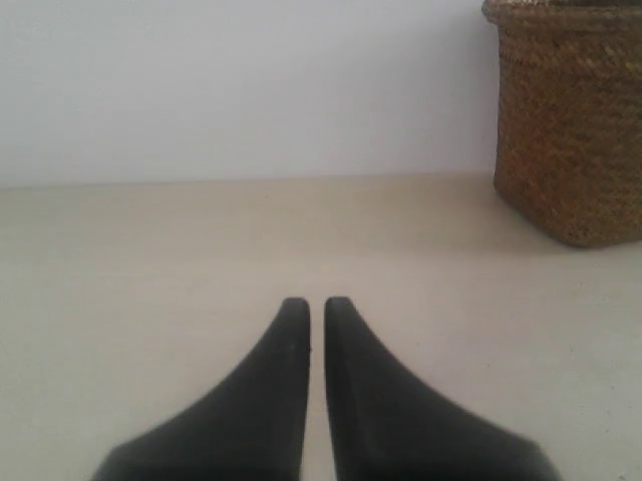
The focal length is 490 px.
### I want the one farther from the camera, the point at x=52, y=263 or the point at x=321, y=147.
The point at x=321, y=147.

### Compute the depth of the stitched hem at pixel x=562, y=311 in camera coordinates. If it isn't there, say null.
null

### pale matte tabletop visible? Yes or no?
Yes.

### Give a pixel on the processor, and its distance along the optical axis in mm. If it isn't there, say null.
null

### Estimate the distance between the camera and the wicker basket. If it isn't there, say null.
Around 449 mm.

